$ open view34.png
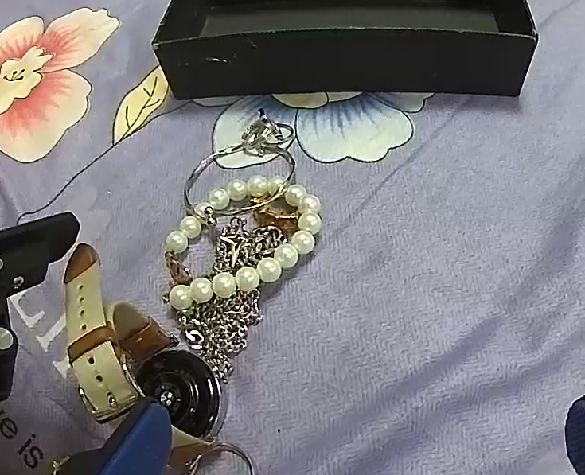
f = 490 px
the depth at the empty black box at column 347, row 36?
8.7 inches

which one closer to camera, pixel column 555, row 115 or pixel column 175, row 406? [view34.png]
Pixel column 175, row 406

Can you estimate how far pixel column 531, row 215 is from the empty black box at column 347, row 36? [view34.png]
4.7 inches

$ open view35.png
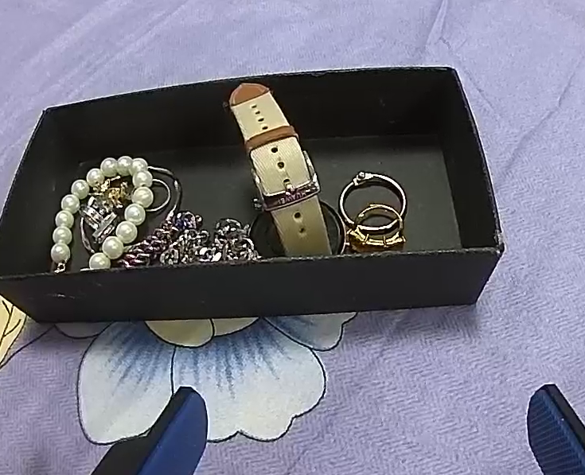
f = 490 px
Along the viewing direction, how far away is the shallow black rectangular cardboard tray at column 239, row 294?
6.8 inches

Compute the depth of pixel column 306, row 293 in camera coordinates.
6.8 inches

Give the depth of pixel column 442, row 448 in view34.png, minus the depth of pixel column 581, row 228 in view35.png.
-1.4 inches

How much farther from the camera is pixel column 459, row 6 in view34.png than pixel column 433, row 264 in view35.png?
5.0 inches

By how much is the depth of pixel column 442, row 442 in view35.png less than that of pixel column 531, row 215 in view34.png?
1.8 inches

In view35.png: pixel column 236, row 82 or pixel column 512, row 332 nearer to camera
Pixel column 512, row 332

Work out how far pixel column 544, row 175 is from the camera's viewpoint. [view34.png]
8.2 inches

